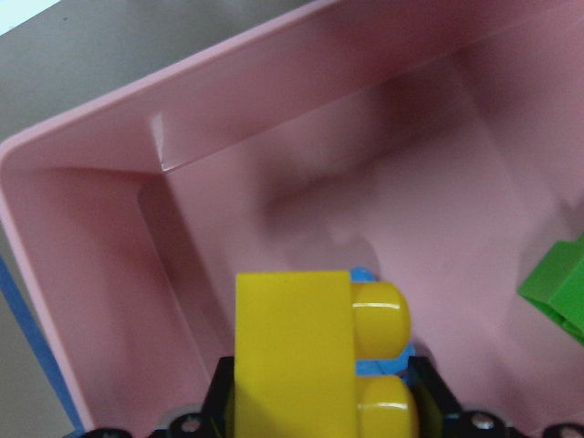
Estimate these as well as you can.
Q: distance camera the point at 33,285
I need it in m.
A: 0.153 meters.
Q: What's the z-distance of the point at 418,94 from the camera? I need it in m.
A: 0.247 meters.
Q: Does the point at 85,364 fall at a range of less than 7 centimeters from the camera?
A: No.
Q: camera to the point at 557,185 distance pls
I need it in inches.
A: 9.6 inches.
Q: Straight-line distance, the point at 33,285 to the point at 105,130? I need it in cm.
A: 6.4 centimeters.
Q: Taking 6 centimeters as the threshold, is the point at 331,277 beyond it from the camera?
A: Yes.
